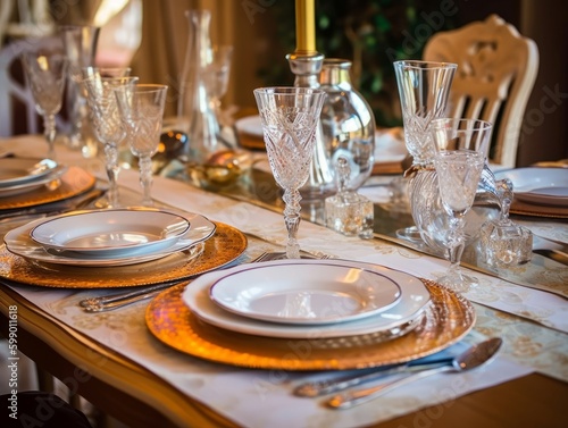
1. Figure out the length of the white dinner plate located at (286,330).
A) 0.2 feet B) 0.1 feet C) 0.4 feet D) 0.8 feet
D
